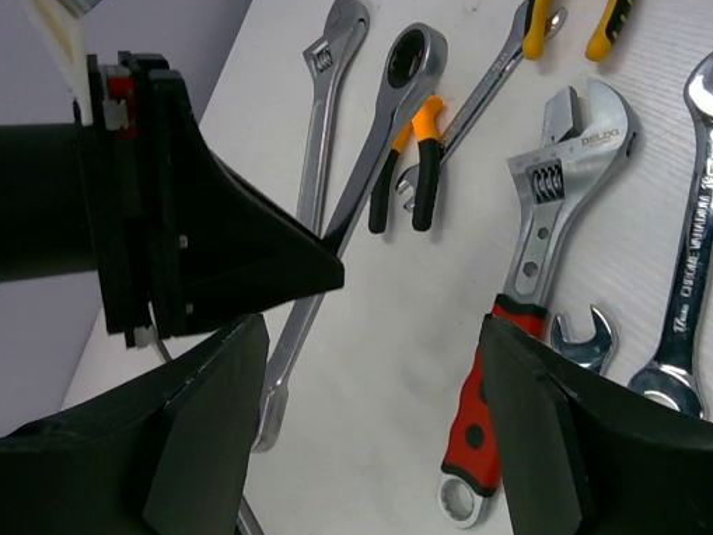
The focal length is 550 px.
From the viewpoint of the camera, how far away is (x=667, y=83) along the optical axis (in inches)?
10.46

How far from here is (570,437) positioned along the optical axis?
78 mm

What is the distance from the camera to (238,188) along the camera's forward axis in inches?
8.38

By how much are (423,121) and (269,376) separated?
0.622ft

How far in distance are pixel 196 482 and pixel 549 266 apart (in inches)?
9.32

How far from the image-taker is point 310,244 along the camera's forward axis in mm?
243

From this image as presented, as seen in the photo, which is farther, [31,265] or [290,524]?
[290,524]

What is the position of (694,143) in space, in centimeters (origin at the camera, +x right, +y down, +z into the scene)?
(16.1, -5.9, 25.5)

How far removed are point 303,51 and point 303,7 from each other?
0.147 feet

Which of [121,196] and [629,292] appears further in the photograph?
[629,292]

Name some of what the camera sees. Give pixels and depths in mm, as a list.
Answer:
- red-handled adjustable wrench (532, 252): 297 mm

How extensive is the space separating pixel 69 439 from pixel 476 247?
0.942ft

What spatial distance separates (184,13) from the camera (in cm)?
56.8

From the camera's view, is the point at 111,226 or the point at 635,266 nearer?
the point at 111,226

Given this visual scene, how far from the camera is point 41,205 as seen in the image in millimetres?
185

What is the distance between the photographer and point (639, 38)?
0.278 m

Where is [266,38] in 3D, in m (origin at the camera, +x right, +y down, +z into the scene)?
(-0.086, -0.221, 0.527)

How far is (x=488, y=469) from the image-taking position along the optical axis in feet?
0.973
